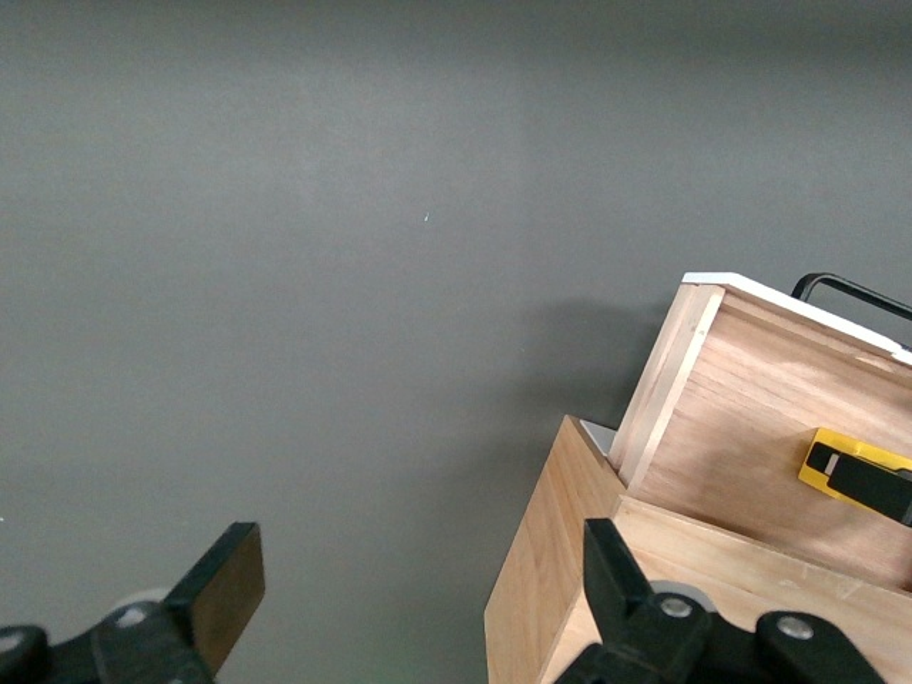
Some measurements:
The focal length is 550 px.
Question: How far across, left or right, is the black handle at [862, 292] from the jaws?
Answer: Right 12.8 inches.

Question: What distance along the pointing axis separates the jaws from the black handle at [862, 292]?
Answer: 10.7 inches.

